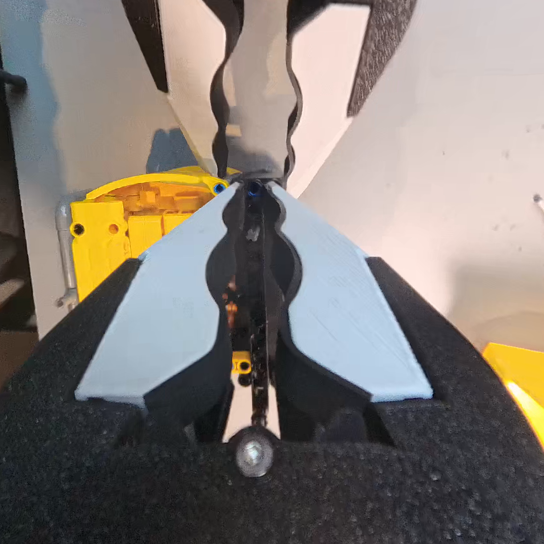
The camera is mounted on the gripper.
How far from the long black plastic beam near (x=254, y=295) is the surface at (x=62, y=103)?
Approx. 0.199 meters.
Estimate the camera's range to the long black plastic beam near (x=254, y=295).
Approx. 0.156 meters.
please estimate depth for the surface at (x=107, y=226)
Approx. 0.160 meters.
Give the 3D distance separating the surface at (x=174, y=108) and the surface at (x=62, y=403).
Approx. 0.121 meters.
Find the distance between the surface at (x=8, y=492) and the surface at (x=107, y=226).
Approx. 0.124 meters.
